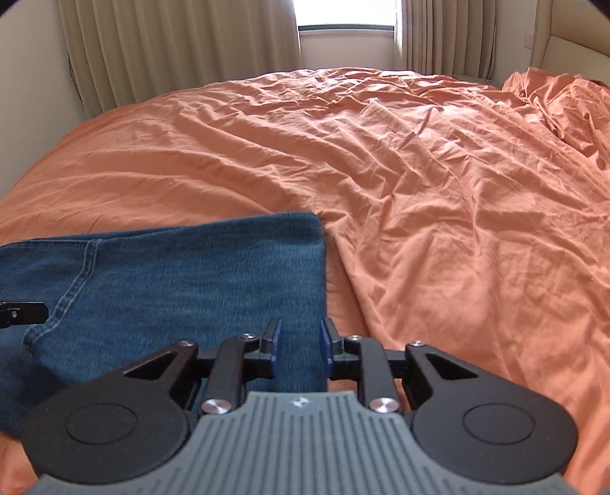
What depth would a depth sensor at the camera report for the spot at pixel <153, 131>? Roughly is fine. Answer in a sentence.
=> The depth at the spot at pixel <153, 131> is 56 centimeters.
At what distance from the camera does the spot at pixel <70, 175> appear? Roughly is fine. Answer in a sentence.
=> The z-distance from the camera to the spot at pixel <70, 175> is 47 centimeters.
How far does the spot at pixel <153, 131> sit from the spot at pixel <349, 114>? Roughly is fine. Answer in a sentence.
=> The Euclidean distance from the spot at pixel <349, 114> to the spot at pixel <153, 131> measures 44 centimeters.
Please tell me whether the spot at pixel <349, 114> or the spot at pixel <60, 231> is farther from the camera. Answer in a sentence.
=> Of the pair the spot at pixel <349, 114> and the spot at pixel <60, 231>, the one farther out is the spot at pixel <349, 114>.
Distance of the spot at pixel <203, 40> from the lens? Roughly is fine. Answer in a sentence.
=> From the lens, the spot at pixel <203, 40> is about 118 centimeters away.
Would you say the spot at pixel <388, 205> sits under 40 centimeters away from the camera?
=> yep
Tell me how far it is between the spot at pixel <309, 313> and the spot at pixel <60, 231>. Roughly is fine. Answer in a sentence.
=> A straight line from the spot at pixel <309, 313> to the spot at pixel <60, 231> would be 41 centimeters long.
